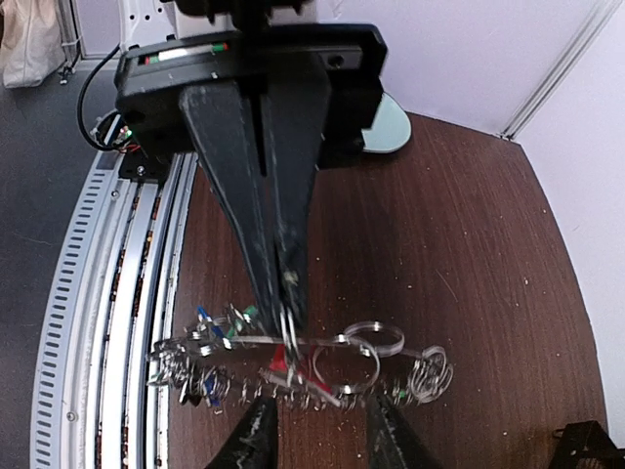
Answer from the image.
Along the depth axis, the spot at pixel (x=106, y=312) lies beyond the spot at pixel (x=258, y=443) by 24 cm.
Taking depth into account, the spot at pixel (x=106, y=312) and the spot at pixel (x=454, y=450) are 43 cm apart.
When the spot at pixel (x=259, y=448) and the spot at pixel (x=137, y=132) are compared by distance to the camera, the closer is the spot at pixel (x=259, y=448).
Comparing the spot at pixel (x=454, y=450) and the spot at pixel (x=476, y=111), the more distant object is the spot at pixel (x=476, y=111).
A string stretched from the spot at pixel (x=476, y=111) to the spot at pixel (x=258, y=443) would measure 80 cm.
